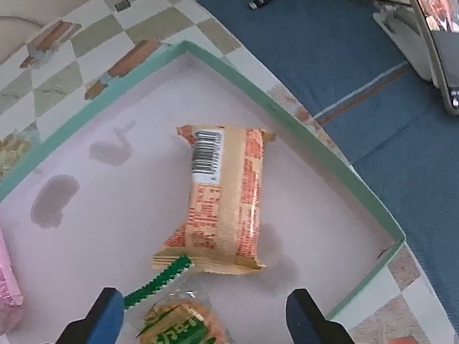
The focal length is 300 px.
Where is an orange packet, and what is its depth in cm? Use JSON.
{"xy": [226, 201], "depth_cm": 16.5}
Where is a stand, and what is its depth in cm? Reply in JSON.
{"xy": [407, 42], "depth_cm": 21.5}
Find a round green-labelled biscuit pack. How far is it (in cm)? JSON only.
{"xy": [182, 339], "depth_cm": 15.9}
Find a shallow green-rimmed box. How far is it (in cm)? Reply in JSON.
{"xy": [274, 103], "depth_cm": 19.2}
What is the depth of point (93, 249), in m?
0.214
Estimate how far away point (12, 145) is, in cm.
27.9
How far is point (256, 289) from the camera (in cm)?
18.1
